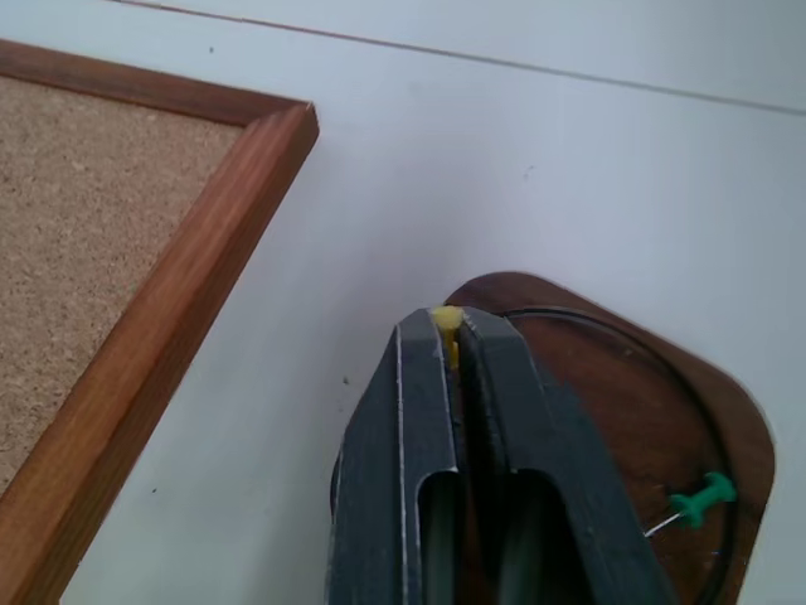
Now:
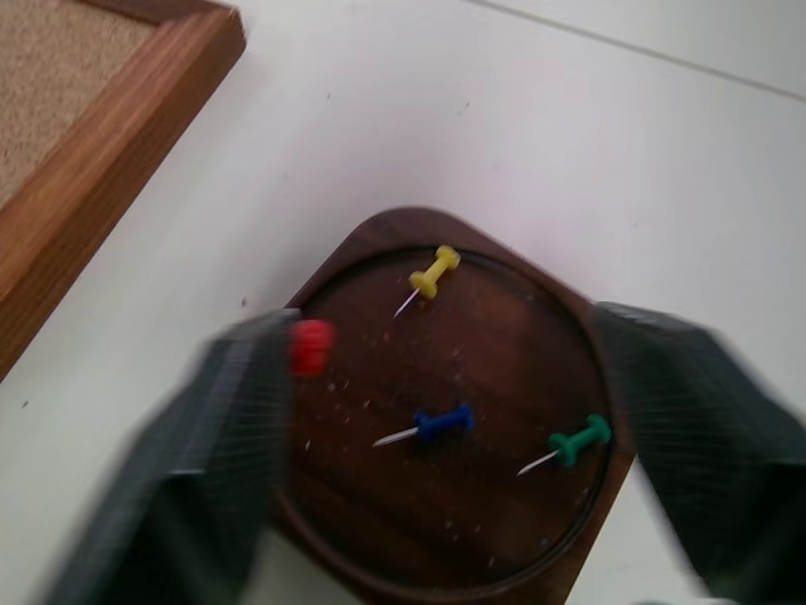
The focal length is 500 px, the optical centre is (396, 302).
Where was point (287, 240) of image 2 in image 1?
[381, 314]
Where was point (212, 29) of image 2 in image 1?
[293, 124]
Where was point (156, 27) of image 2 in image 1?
[243, 128]
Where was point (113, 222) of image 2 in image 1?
[220, 311]
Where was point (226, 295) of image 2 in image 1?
[330, 373]
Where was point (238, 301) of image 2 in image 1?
[341, 381]
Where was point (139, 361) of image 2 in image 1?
[257, 443]
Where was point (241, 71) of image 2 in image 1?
[319, 158]
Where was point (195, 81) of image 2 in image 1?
[282, 173]
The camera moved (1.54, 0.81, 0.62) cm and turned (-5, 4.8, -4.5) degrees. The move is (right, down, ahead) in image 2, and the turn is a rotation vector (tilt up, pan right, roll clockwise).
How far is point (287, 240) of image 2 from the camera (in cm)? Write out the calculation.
Same point in image 1: (381, 314)
Lens distortion: small
Corrected for the turn = (381, 314) rotated by (5, -4.8, 4.5) degrees = (340, 267)
Disparity in x = 340 - 287 = 53 px
Pixels from centre = 340 - 396 = -56 px
Depth = (focal length * move right - pixels from centre * move ahead) / disparity = (500 * 1.54 - (-56) * 0.62) / 53 = (770 - (-34.72)) / 53 = 804.72 / 53 = 15.2 cm
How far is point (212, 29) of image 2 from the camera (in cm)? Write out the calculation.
Same point in image 1: (293, 124)
Lens distortion: small
Corrected for the turn = (293, 124) rotated by (5, -4.8, 4.5) degrees = (261, 59)
Disparity in x = 261 - 212 = 49 px
Pixels from centre = 261 - 396 = -135 px
Depth = (focal length * move right - pixels from centre * move ahead) / disparity = (500 * 1.54 - (-135) * 0.62) / 49 = (770 - (-83.7)) / 49 = 853.7 / 49 = 17.4 cm
